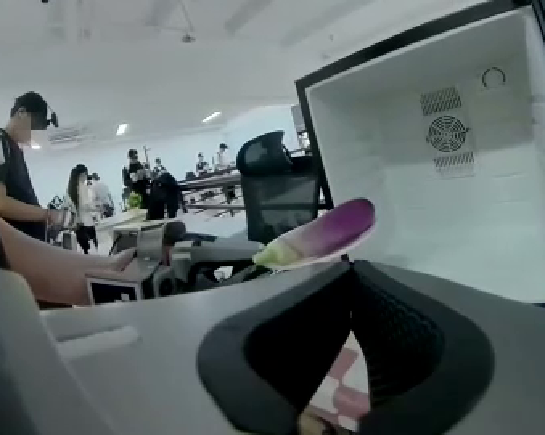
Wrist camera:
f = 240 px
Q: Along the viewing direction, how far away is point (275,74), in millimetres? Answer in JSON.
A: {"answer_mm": 4689}
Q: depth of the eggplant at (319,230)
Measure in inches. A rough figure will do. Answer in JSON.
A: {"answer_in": 11}
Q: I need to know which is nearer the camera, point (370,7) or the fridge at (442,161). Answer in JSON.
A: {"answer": "fridge at (442,161)"}
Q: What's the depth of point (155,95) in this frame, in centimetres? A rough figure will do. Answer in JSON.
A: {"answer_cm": 419}
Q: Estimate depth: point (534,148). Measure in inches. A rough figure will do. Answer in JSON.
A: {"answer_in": 11}
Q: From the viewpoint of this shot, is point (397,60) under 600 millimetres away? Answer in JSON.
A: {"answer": true}
